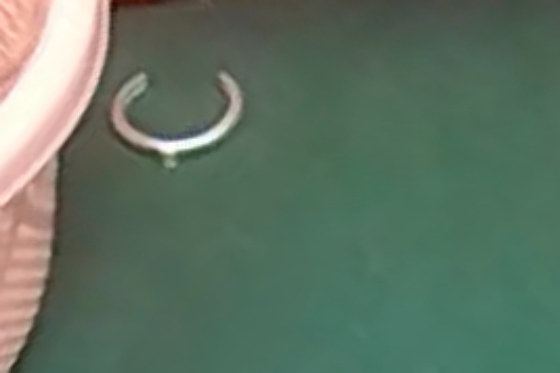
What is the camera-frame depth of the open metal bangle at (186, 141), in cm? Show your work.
Edge pixels: (108, 116), (243, 116)
Actual span across the view ≈ 3.2 cm
Span in pixels = 243 - 108 = 135 px
Focal length ≈ 1650 px
Depth = focal length · actual span / span in pixels = 1650 · 3.2 / 135 = 39.1 cm
